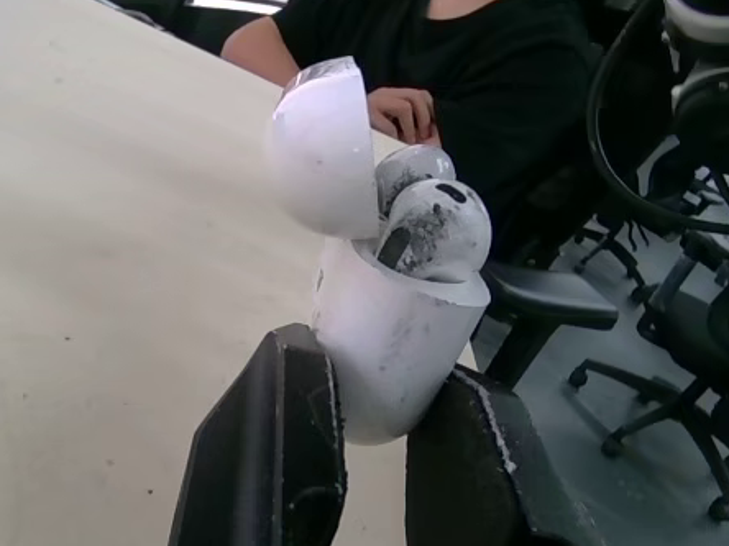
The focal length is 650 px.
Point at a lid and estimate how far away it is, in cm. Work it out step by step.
Pixel: (325, 143)
Opposite edges: (266, 150), (373, 147)
Size in pixels = √((373 - 266)² + (150 - 147)²) = 107 px
Physical size ≈ 1.3 cm
Distance = focal length · physical size / size in pixels = 650 · 1.3 / 107 = 7.9 cm
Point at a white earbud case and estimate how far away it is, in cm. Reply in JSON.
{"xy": [391, 328], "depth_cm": 7.8}
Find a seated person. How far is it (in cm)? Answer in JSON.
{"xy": [475, 50], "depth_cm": 88.6}
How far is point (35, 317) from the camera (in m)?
0.24
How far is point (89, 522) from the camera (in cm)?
17.3
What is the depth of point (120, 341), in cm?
24.8
